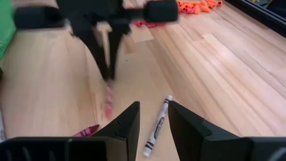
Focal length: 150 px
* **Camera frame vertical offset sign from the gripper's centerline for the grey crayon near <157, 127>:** Down
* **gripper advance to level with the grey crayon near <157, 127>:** 5 centimeters
